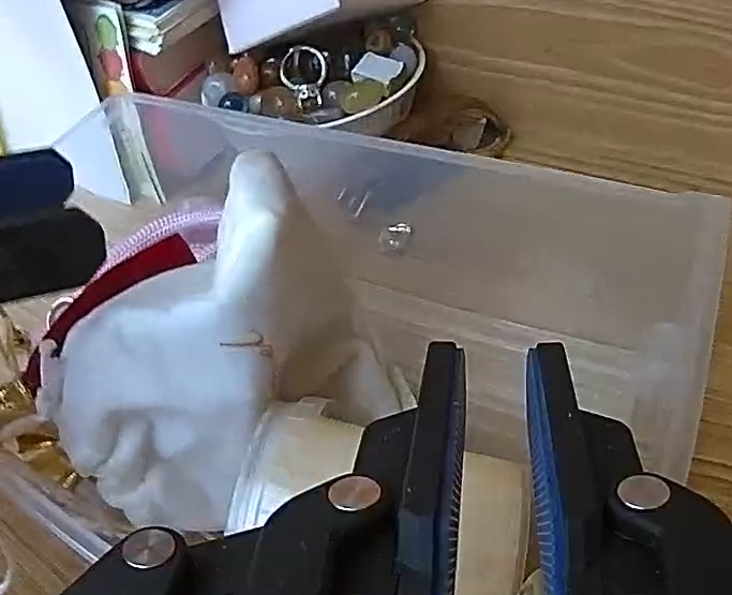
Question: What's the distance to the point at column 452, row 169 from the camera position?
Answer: about 21.1 centimetres

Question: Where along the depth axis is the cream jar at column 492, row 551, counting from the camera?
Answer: about 14.0 centimetres

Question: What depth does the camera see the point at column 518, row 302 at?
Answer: about 24.5 centimetres

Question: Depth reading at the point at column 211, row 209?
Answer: about 27.6 centimetres

